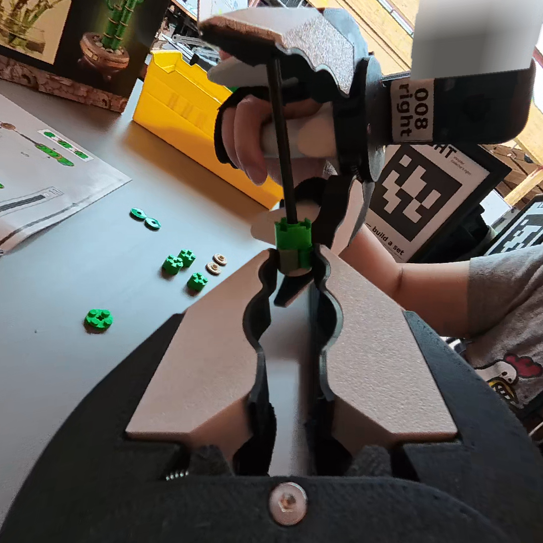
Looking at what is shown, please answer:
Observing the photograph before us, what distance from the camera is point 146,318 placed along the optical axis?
254 mm

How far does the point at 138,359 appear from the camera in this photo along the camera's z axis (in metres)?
0.083

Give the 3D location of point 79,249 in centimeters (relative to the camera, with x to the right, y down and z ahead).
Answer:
(-14.8, -1.7, 26.7)

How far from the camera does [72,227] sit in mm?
279

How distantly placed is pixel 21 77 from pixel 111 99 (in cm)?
11.1

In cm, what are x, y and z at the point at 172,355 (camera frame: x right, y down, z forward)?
(-2.4, 2.1, 8.3)

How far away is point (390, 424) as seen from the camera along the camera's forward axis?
0.062 meters

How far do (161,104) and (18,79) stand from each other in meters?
0.171

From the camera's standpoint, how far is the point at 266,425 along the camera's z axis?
242mm

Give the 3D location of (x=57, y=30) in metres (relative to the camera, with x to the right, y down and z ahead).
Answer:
(-0.233, -0.266, 0.387)

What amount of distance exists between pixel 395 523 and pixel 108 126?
53.0cm

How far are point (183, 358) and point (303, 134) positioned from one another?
16.1 cm

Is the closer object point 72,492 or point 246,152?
point 72,492

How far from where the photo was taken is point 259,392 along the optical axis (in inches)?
2.87

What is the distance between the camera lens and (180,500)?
2.01 inches

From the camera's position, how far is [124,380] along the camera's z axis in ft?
0.255

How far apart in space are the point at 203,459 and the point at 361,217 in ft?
0.592

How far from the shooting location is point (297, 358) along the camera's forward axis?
32.9 centimetres

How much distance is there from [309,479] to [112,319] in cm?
21.2
